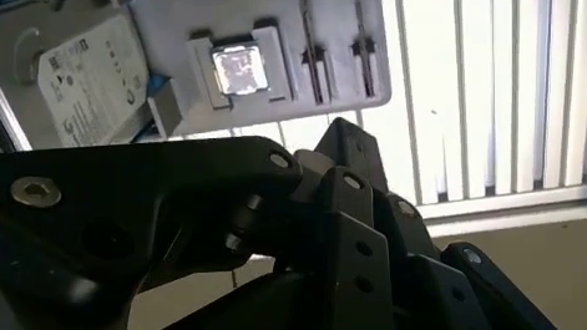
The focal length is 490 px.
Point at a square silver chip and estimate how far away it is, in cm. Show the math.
Position in the image: (239, 69)
Opposite edges: (235, 44), (245, 94)
Span in pixels = √((245 − 235)² + (94 − 44)²) = 51 px
True span ≈ 3.6 cm
Depth = focal length × true span ÷ span in pixels = 490 × 3.6 ÷ 51 = 34.6 cm
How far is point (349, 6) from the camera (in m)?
0.333
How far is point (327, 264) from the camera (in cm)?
8.4
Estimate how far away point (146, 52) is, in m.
0.352
